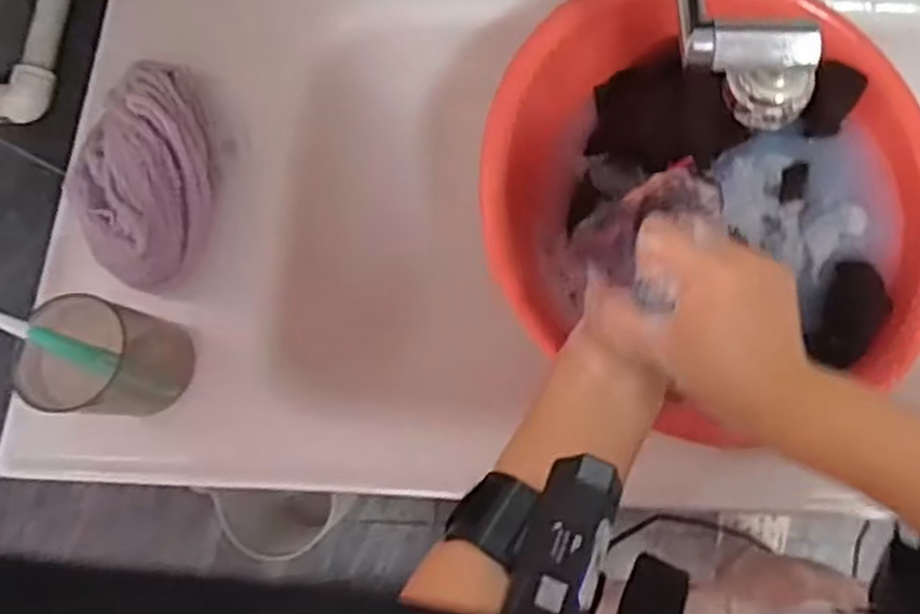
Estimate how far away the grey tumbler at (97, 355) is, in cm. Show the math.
Edge pixels: (0, 330), (192, 338)
True size: about 13.6 cm
Size in pixels = sqrt((192 - 0)^2 + (338 - 330)^2) = 192 px
Focal length: about 810 px
Depth = focal length * true size / size in pixels = 810 * 13.6 / 192 = 57.4 cm
